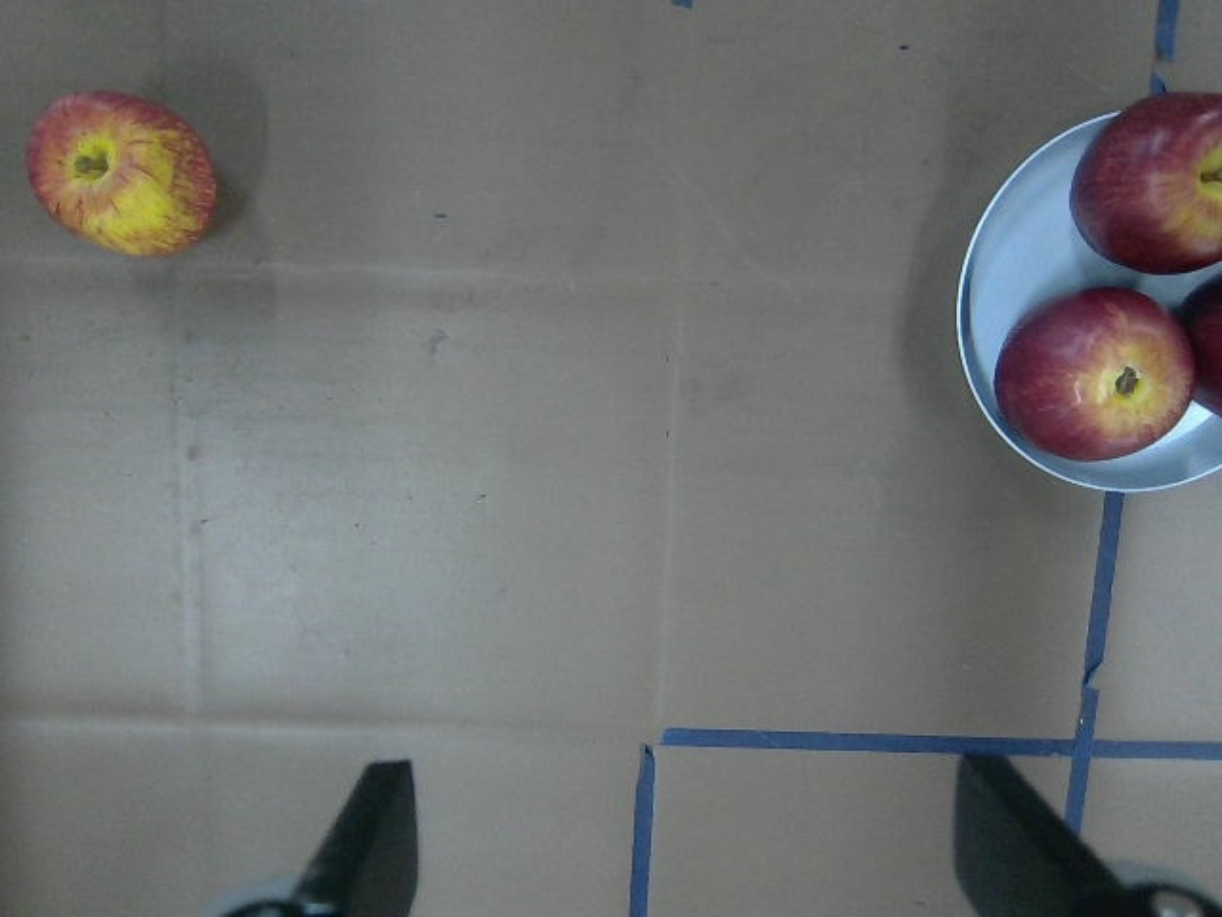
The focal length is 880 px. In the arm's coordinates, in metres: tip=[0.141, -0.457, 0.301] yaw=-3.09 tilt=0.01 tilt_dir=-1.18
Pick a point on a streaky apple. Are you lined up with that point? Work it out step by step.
Streaky apple: pixel (1093, 381)
Where the gripper would land: (642, 520)
Gap right in the image ≈ 0.196 m
Gap up in the image ≈ 0.070 m
Image right, in the arm's axes = (cos(yaw), sin(yaw)) = (cos(-3.09), sin(-3.09)) = (-0.999, -0.052)
Image up, in the arm's axes = (-sin(yaw), cos(yaw)) = (0.052, -0.999)
Move = gap right × image right + gap up × image up = 0.196 × (-0.999, -0.052) + 0.070 × (0.052, -0.999) = (-0.192, -0.080) m
New position = tip + move = (0.141, -0.457) + (-0.192, -0.080) = (-0.051, -0.537) m
Distance to move = √((-0.192)² + (-0.080)²) = 0.208 m
Lined up (within 0.02 m)? 0.208 ≥ 0.02, so no
